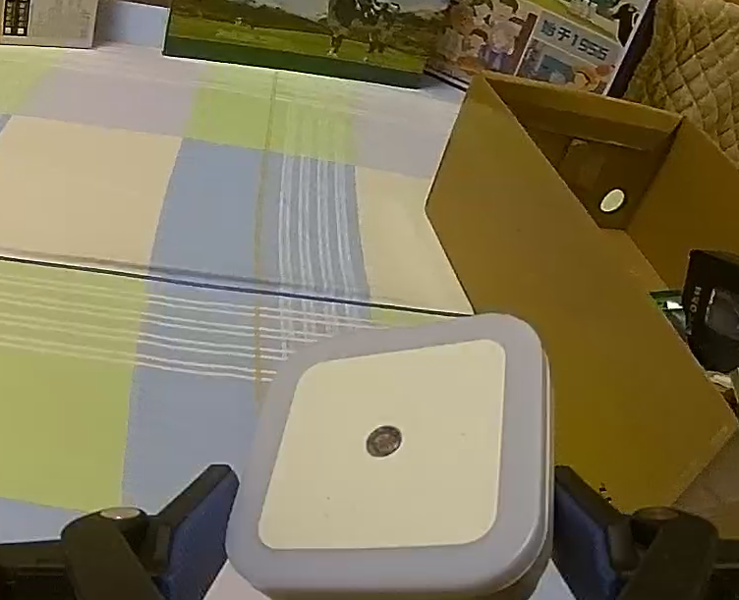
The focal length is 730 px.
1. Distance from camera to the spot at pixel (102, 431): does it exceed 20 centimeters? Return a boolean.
true
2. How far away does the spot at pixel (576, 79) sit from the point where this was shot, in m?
0.740 meters
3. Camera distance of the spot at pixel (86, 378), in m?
0.370 meters
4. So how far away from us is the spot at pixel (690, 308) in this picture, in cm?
51.5 centimeters
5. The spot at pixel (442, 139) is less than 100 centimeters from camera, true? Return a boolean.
true
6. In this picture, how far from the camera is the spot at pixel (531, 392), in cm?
13.1 centimeters
